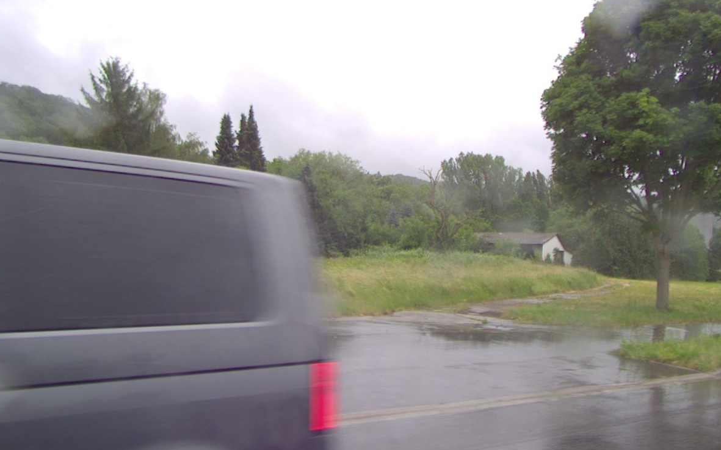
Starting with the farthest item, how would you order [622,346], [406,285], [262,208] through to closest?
[262,208]
[622,346]
[406,285]

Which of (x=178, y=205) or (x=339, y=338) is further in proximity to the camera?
(x=178, y=205)

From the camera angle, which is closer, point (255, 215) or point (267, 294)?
point (267, 294)

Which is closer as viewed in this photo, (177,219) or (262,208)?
(177,219)

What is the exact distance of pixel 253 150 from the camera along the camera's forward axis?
2668 inches

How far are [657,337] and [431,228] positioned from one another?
66433mm

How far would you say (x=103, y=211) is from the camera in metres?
51.8

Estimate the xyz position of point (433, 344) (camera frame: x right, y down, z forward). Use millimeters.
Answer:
(347, 551, 2873)

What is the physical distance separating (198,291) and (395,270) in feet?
4.29

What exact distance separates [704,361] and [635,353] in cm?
105

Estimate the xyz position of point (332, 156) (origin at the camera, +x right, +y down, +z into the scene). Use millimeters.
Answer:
(-3734, -8488, 79314)

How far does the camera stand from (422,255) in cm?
302

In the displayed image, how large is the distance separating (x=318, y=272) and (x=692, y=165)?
22.9 m

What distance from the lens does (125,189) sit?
54.2 meters

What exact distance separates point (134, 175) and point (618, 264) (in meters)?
59.4

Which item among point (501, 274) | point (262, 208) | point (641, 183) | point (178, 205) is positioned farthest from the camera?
point (262, 208)

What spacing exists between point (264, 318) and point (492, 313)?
16035 millimetres

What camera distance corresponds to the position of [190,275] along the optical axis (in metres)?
3.54

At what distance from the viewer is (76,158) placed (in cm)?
5747

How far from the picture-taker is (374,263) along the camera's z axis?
2960 millimetres

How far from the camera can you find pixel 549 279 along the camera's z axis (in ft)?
120

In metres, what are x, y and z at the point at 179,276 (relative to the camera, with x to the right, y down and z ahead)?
(-1.11, 0.30, 3.60)

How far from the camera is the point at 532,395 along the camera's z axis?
7.46m
